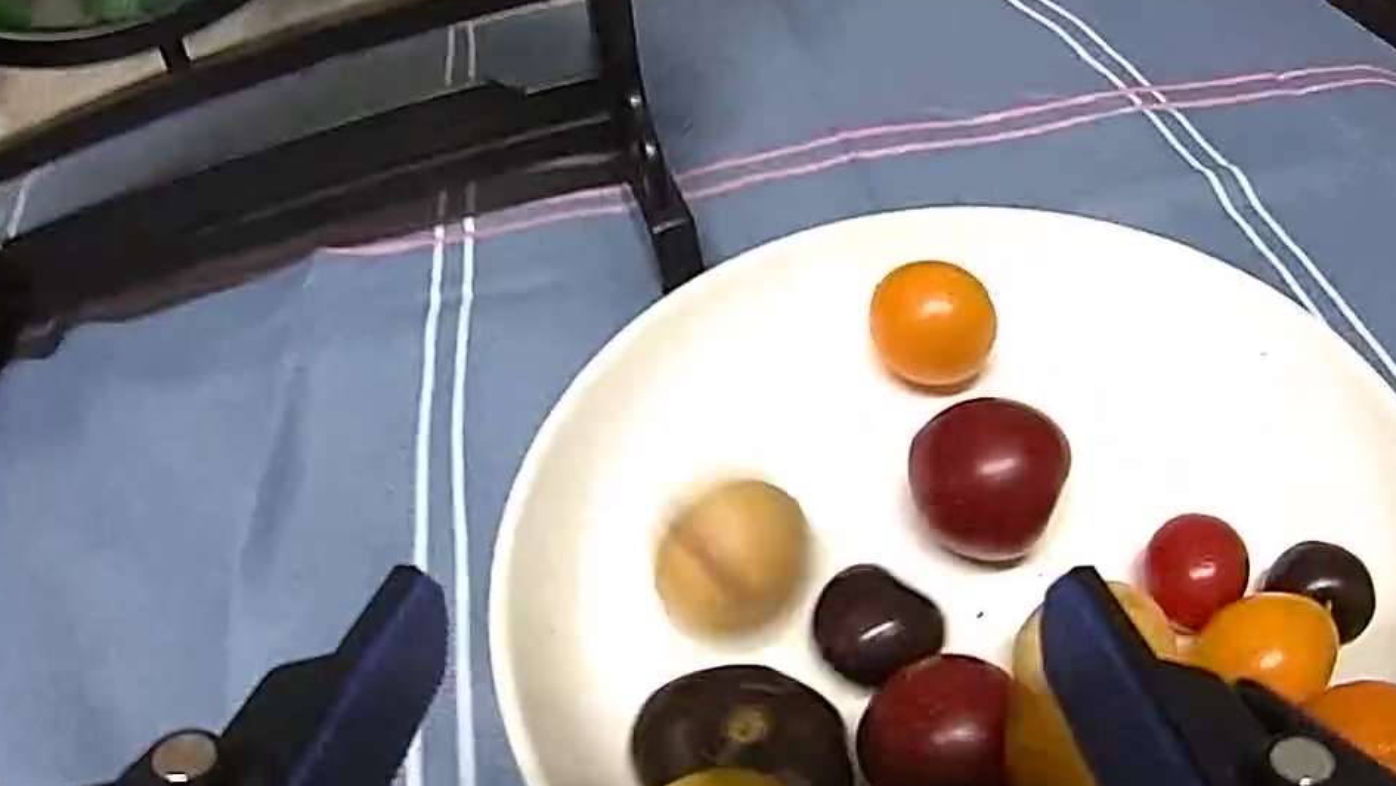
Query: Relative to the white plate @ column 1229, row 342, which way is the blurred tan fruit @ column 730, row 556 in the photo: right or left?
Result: left
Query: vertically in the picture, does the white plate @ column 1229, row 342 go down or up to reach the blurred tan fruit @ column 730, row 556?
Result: down
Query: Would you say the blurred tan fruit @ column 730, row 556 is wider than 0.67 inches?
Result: yes
